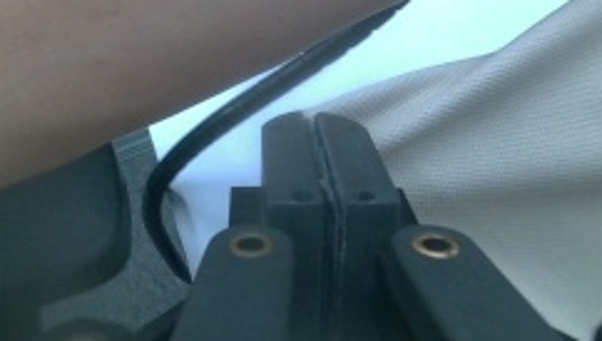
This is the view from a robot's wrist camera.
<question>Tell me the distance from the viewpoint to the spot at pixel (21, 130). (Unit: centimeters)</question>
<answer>About 13 cm from the camera.</answer>
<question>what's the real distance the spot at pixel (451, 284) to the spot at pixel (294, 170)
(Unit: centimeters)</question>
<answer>Close to 3 cm.</answer>
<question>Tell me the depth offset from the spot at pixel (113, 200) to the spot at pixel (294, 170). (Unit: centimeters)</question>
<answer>I'd say -14 cm.</answer>
